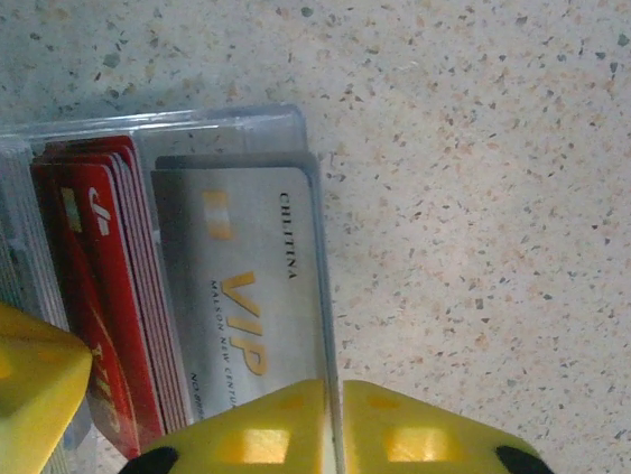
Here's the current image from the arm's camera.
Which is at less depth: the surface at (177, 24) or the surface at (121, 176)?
The surface at (121, 176).
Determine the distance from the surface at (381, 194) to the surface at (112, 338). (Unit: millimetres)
~96 mm.
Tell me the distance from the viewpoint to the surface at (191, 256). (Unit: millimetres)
~107 mm.
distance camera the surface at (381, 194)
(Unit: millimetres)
~155 mm.
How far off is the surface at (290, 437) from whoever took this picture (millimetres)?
~67 mm.
